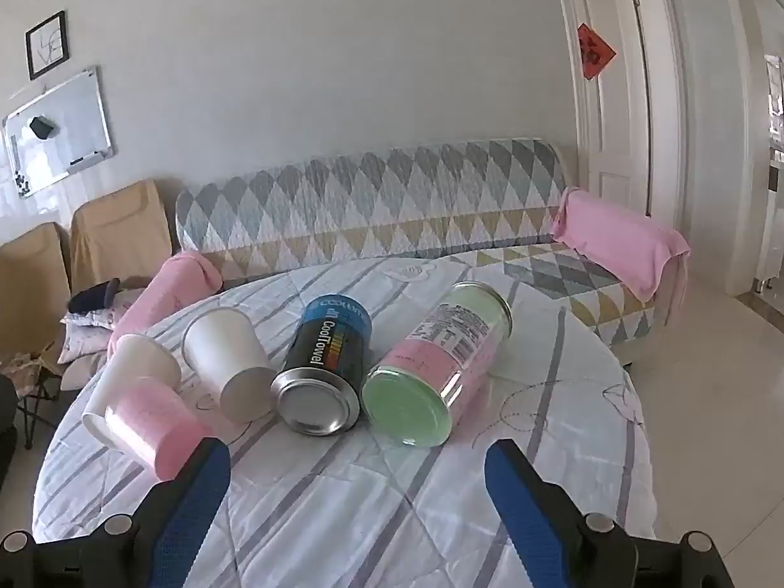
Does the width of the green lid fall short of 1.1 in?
No
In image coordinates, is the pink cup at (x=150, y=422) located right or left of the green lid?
Left
